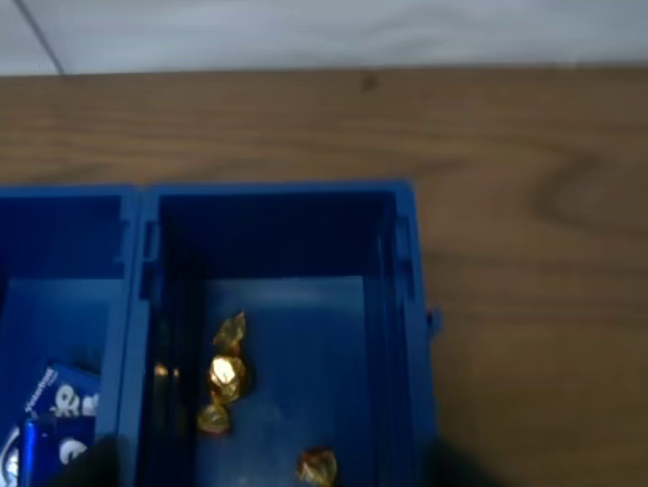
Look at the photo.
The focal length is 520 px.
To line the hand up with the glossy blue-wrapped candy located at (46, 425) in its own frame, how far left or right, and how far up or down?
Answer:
0.095 m to the left, 0.075 m down
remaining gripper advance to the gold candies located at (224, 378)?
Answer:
0.111 m
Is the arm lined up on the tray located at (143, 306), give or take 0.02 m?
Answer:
No
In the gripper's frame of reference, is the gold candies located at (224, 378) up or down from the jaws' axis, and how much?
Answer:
0.076 m down
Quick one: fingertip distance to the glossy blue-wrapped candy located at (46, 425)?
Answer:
0.145 m
